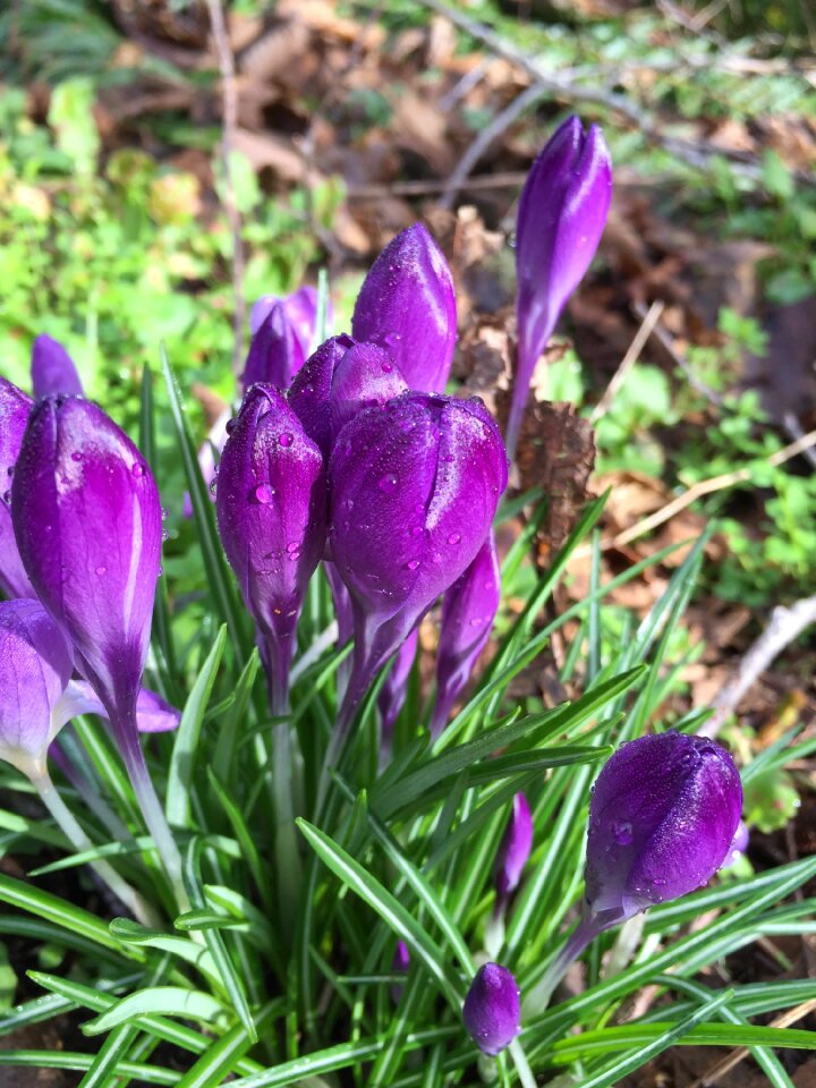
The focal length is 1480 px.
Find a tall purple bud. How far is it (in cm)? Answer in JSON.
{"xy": [98, 563], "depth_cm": 23.5}
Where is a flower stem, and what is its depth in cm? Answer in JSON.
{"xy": [86, 846], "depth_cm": 29.9}
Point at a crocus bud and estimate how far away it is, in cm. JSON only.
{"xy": [554, 243], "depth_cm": 31.2}
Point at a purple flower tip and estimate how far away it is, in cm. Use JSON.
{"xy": [659, 822], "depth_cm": 24.5}
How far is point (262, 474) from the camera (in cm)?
23.8
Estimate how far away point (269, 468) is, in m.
0.238
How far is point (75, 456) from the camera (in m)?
0.226
